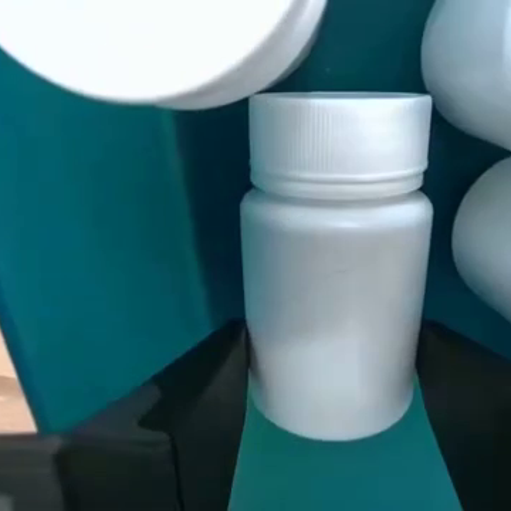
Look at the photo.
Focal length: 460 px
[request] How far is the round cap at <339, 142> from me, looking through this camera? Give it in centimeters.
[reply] Estimated at 7.4 centimeters.
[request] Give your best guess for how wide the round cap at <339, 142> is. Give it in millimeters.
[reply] About 17 millimeters.
